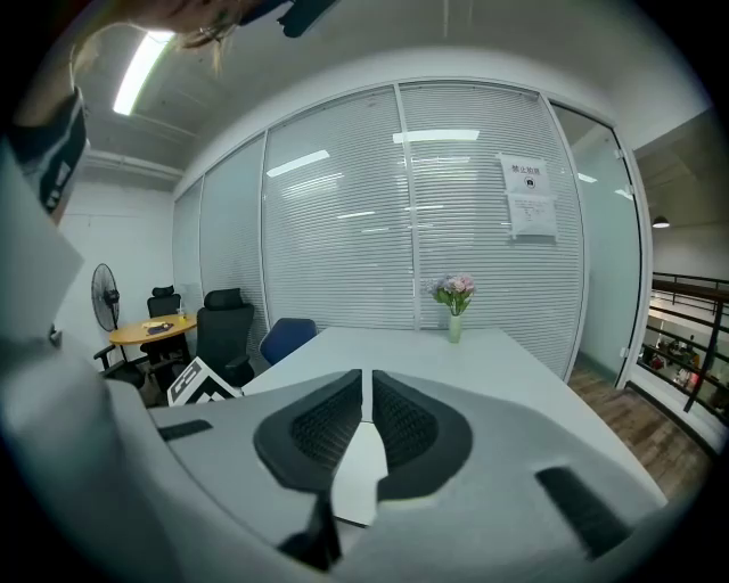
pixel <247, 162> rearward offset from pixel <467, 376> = 0.68m
